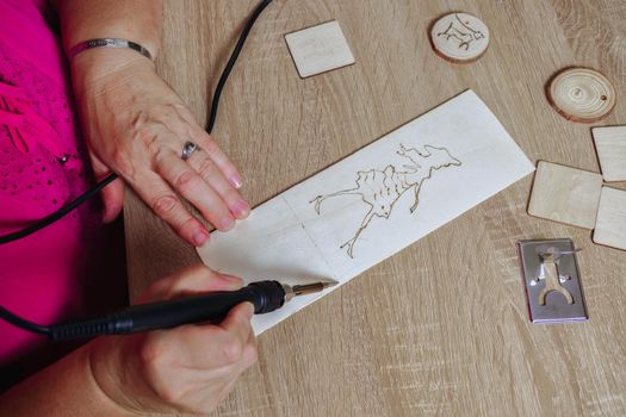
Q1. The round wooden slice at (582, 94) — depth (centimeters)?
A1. 68.2 cm

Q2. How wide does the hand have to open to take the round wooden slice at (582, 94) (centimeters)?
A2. 5.8 cm

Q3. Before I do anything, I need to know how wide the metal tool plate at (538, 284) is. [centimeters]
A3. 4.2 cm

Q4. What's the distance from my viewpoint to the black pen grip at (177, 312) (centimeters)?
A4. 52.3 cm

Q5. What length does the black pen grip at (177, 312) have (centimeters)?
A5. 15.6 cm

